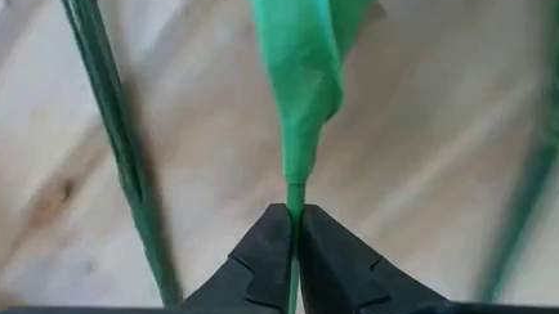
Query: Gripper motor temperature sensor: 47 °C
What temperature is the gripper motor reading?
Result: 47 °C
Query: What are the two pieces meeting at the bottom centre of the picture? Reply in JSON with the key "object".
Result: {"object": "black gripper fingers"}
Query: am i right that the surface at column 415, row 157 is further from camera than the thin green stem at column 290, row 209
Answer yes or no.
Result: yes
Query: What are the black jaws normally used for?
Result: They are used for gripping and holding objects.
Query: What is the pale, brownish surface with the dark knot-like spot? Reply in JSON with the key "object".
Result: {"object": "wood-like surface"}
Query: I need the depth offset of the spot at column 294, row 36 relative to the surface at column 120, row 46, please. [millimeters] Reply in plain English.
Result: My estimate is -21 mm.
